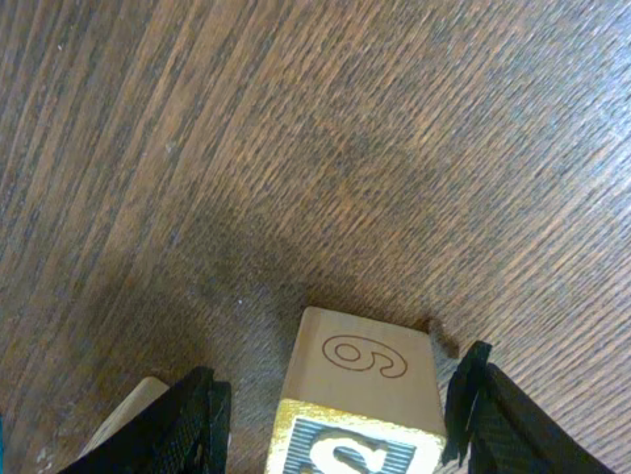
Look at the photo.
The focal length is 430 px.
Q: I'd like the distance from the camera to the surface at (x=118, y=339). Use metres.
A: Depth: 0.120 metres.
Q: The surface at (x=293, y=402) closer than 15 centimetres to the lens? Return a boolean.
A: True
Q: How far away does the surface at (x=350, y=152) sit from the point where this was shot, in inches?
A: 3.6 inches from the camera.
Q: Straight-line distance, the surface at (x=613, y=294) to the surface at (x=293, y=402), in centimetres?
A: Around 7.6 centimetres.
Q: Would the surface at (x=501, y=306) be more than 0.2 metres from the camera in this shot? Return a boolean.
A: False
